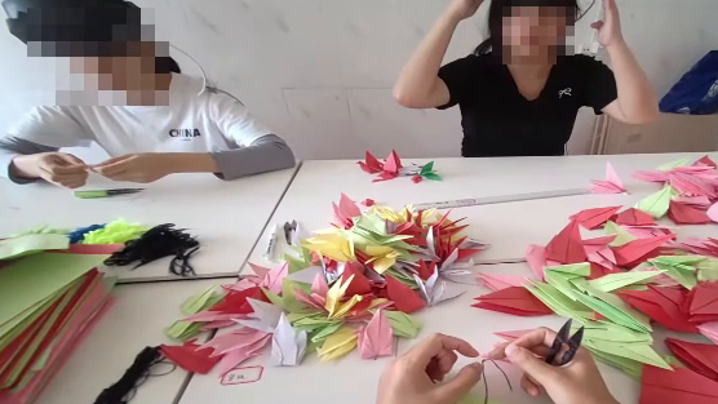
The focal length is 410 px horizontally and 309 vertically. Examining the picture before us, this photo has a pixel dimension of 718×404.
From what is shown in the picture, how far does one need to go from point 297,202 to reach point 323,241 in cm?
32.2

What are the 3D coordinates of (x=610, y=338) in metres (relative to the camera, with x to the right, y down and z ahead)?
(0.280, 0.201, 0.384)

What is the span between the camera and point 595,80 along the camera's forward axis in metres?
1.080

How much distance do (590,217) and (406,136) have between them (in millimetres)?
1488

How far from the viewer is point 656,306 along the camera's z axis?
397 mm

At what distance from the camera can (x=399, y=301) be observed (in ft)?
1.643

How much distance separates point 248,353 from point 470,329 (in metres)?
0.249

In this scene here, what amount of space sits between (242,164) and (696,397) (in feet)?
3.369

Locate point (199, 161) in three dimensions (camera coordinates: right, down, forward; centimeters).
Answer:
(-32.3, -10.3, 103.8)

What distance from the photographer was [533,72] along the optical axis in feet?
3.519

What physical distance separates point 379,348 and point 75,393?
30.4 cm

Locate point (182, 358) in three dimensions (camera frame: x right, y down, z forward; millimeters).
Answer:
(-184, 225, 470)

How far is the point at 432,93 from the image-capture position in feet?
3.403

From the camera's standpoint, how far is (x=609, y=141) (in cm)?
194.5

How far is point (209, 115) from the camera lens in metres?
1.158

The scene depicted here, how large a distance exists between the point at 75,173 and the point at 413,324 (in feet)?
2.533

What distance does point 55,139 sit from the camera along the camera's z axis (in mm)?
1238

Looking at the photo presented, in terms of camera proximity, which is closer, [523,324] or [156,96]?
[523,324]

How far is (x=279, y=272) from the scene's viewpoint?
1.855 feet
